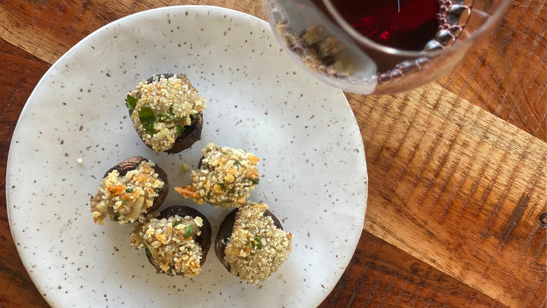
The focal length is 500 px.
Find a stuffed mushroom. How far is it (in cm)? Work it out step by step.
Position in the image: (223, 177)
Opposite edges: (181, 194), (259, 160)
Apparent span = sqrt((259 - 181)^2 + (194 - 160)^2) = 85 px
Physical span: about 5.0 cm
Depth = focal length * physical span / apparent span = 500 * 5.0 / 85 = 29.4 cm
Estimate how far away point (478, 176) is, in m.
0.335
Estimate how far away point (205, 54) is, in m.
0.311
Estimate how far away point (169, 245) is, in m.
0.287
